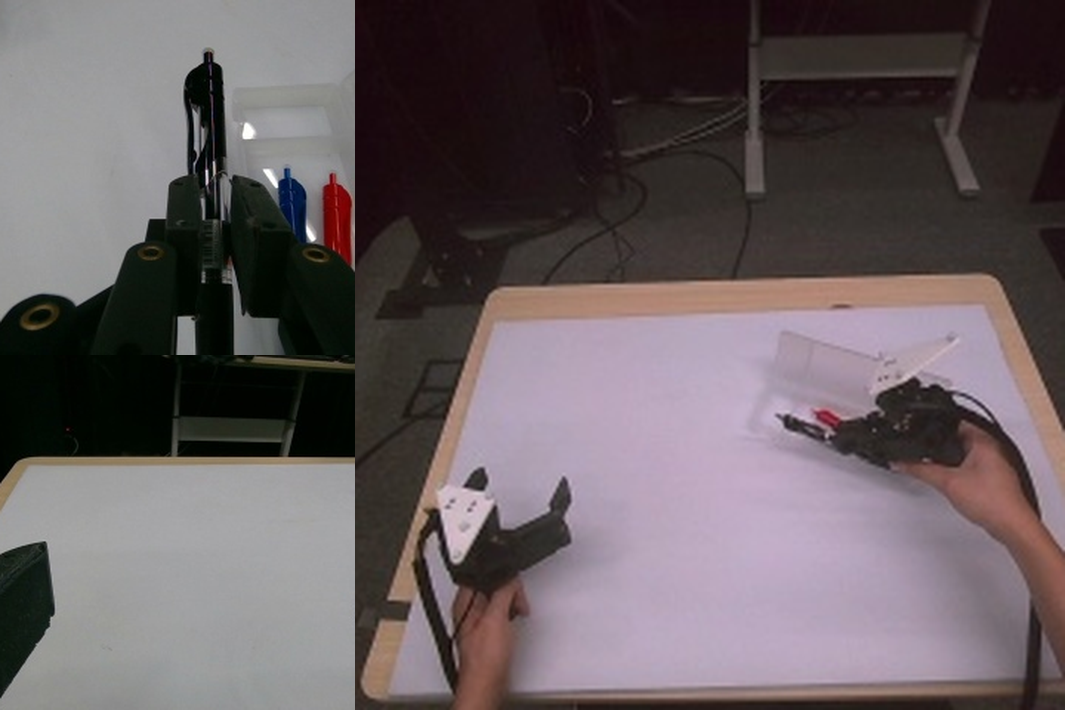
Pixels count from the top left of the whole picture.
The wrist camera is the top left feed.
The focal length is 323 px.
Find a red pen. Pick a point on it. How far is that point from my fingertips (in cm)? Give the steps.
Where the fingertips would meet: pixel (206, 196), depth ≈ 11.2 cm
Red pen: pixel (336, 210), depth ≈ 18.5 cm
Ahead = object depth − fingertip depth = 18.5 − 11.2 = 7.3 cm
Right of the fingertips ≈ 8.1 cm
Down from the fingertips ≈ 1.3 cm
Total distance = √(ahead² + right² + down²) = √(7.3² + 8.1² + 1.3²) = 11.0 cm
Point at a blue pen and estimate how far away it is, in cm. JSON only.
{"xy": [292, 200], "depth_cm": 18.8}
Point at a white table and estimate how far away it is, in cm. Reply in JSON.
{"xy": [17, 148], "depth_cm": 22.5}
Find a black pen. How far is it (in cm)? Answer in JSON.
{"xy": [206, 133], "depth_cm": 10.1}
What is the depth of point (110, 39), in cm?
27.4
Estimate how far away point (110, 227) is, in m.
0.196
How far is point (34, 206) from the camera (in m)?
0.204
